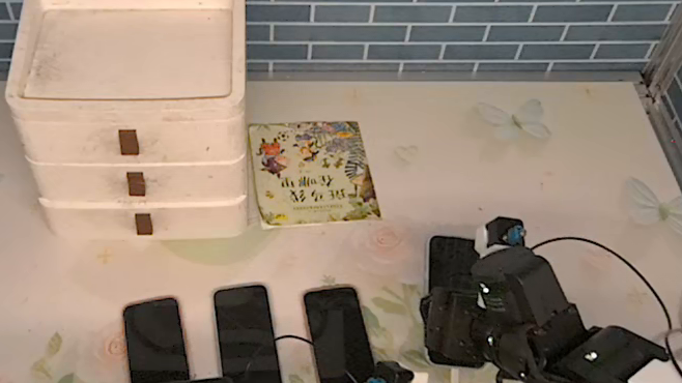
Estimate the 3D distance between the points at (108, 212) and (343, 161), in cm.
35.2
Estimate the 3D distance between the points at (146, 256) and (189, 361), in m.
0.167
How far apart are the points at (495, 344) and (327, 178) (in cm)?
42.9
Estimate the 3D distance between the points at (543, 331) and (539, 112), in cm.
62.2
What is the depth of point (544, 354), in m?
0.643
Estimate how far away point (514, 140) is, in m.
1.164
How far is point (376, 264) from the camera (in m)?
1.016
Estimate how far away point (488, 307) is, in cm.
67.9
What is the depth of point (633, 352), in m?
0.615
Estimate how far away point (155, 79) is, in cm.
89.5
